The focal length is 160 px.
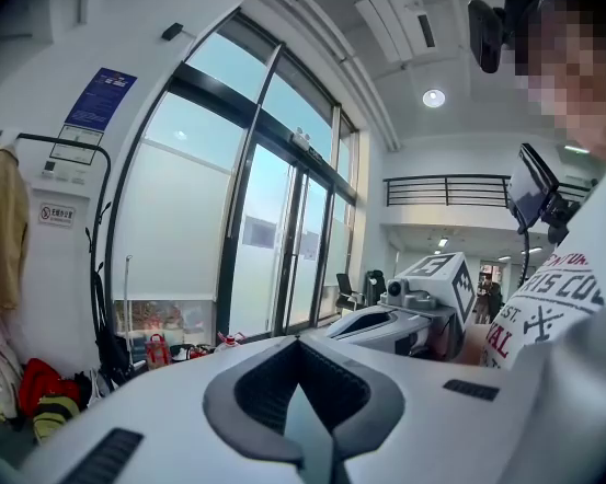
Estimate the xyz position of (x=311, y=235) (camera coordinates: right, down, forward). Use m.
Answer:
(0.134, -0.094, 2.527)

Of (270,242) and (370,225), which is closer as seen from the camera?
(270,242)

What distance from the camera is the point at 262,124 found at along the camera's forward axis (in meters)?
1.669

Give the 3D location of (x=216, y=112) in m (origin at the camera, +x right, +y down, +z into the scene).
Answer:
(-0.864, -1.358, 1.363)

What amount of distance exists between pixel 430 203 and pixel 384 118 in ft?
8.073

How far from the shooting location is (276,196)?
6.547 feet

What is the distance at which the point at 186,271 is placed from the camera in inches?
49.13

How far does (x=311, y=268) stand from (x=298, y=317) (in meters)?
0.780

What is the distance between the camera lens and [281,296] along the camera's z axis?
81.57 inches

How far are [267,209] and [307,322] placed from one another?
1.888 meters

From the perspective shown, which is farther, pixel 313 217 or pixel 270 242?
pixel 313 217

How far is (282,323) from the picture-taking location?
207.4 cm

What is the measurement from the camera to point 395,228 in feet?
15.642

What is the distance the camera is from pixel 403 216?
4097 mm

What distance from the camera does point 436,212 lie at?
143.17 inches

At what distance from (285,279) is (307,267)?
0.477 meters

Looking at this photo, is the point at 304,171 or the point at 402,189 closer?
the point at 304,171

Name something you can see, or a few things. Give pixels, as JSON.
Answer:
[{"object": "rack", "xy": [92, 261]}]
